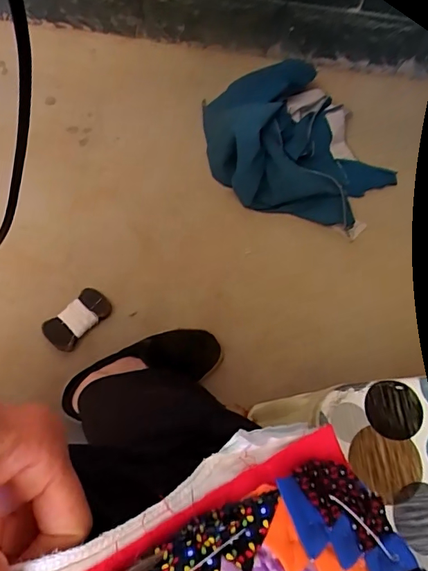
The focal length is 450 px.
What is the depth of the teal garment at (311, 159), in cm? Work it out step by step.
Edge pixels: (235, 81), (355, 237)
Actual span ≈ 34.4 cm
Span in pixels = √((355 - 235)² + (237 - 81)²) = 197 px
Distance = focal length · actual span / span in pixels = 450 · 34.4 / 197 = 78.6 cm
